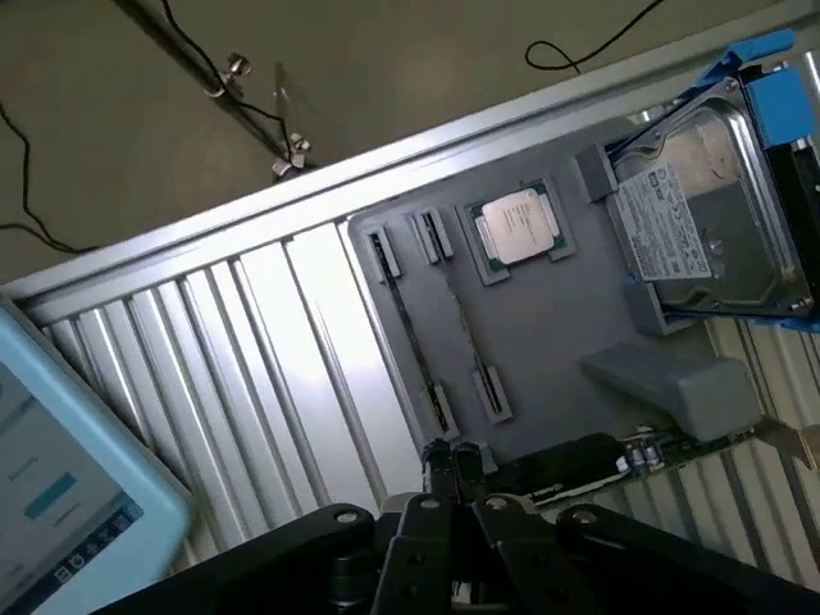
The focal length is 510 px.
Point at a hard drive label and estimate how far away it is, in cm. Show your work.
Pixel: (666, 224)
Edge pixels: (639, 173), (675, 280)
Size in the image = √((675 − 639)² + (280 − 173)²) = 113 px
Physical size ≈ 6.3 cm
Depth = focal length × physical size ÷ size in the image = 510 × 6.3 ÷ 113 = 28.4 cm
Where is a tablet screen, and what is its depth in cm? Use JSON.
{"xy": [51, 500], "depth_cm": 31.6}
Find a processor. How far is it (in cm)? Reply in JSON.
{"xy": [519, 229], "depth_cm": 32.8}
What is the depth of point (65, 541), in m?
0.32
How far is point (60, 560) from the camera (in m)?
0.32
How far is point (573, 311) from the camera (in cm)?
34.1
